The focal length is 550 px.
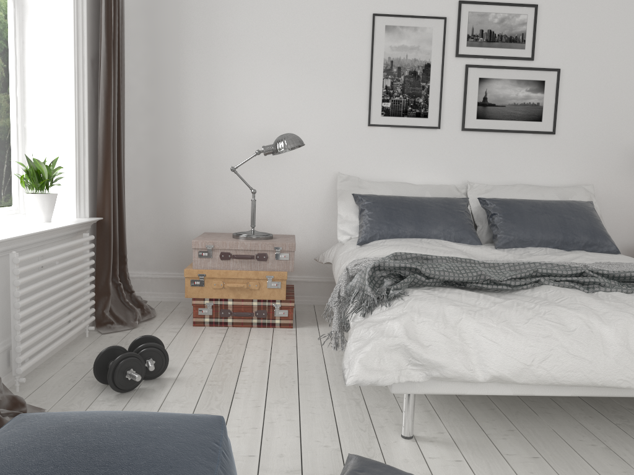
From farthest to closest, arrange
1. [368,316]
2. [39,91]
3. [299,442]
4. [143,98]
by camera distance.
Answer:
[143,98] > [39,91] > [368,316] > [299,442]

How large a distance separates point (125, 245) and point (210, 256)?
0.63 metres

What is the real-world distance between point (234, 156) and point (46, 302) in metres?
1.89

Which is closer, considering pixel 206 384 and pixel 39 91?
pixel 206 384

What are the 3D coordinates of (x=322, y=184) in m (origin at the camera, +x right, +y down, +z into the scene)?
(0.04, -0.40, 4.14)

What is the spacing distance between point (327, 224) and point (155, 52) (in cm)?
177

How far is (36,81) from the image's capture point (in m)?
3.16

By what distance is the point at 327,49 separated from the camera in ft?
13.2

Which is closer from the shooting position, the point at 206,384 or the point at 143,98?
the point at 206,384

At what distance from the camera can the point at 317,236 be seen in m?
4.18

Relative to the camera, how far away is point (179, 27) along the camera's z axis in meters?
3.96

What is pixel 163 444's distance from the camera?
114cm

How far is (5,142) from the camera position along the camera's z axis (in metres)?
3.05

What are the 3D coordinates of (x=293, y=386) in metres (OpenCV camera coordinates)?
(-0.11, 0.69, 2.55)

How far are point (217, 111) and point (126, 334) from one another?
1.74m

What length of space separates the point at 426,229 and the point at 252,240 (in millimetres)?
1123

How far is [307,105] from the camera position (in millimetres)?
4067

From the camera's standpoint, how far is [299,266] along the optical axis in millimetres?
4199

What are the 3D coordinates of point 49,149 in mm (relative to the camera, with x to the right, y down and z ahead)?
(-1565, -516, 3209)

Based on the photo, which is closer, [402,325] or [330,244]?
[402,325]

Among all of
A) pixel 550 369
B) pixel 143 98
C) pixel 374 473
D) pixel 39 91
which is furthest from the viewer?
pixel 143 98

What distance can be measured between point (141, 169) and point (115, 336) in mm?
1371

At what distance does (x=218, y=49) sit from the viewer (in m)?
3.99
